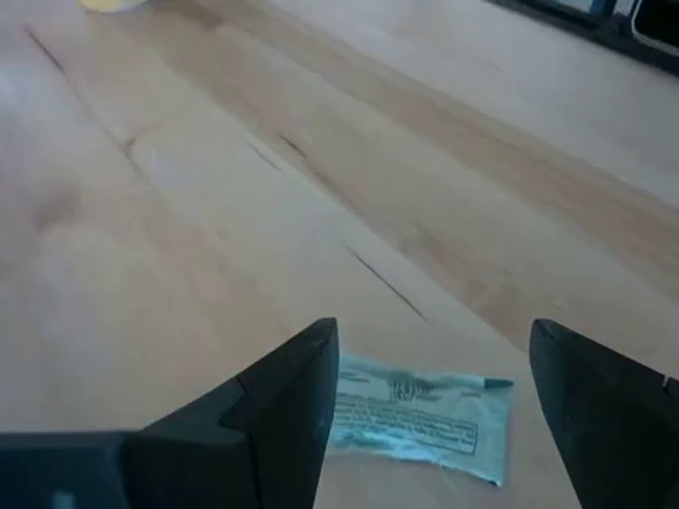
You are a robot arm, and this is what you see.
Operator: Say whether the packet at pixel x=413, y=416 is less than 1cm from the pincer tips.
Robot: no
